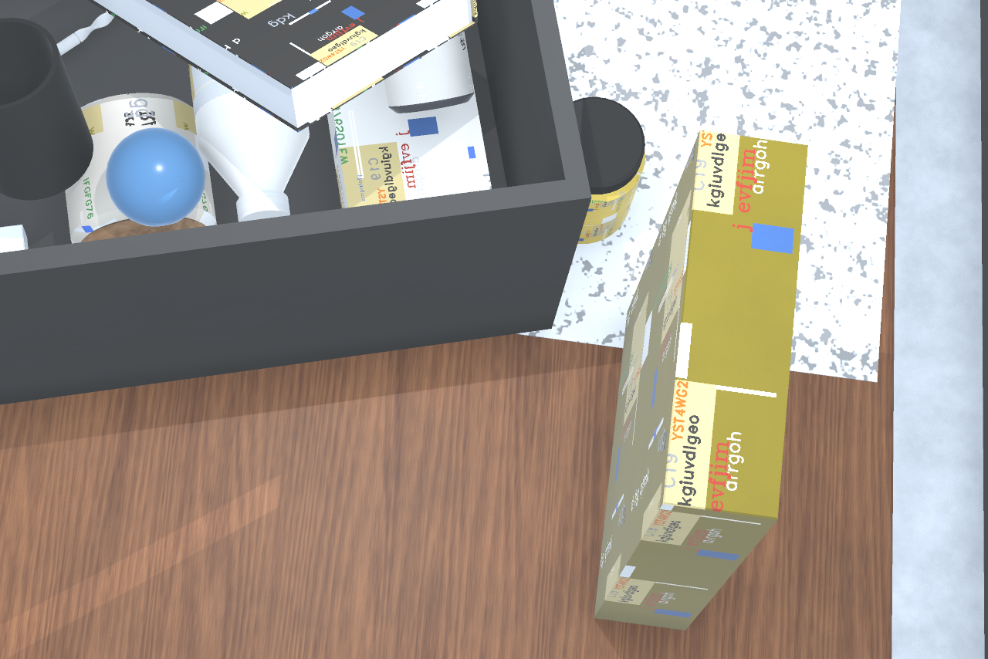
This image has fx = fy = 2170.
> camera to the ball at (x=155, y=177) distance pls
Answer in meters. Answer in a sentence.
That's 1.22 meters.
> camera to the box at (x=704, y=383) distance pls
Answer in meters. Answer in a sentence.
That's 1.06 meters.
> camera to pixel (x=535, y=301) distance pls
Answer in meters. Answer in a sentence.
That's 1.31 meters.
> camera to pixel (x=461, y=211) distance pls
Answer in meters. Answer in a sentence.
That's 1.15 meters.
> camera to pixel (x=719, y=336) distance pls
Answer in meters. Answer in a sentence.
That's 1.06 meters.
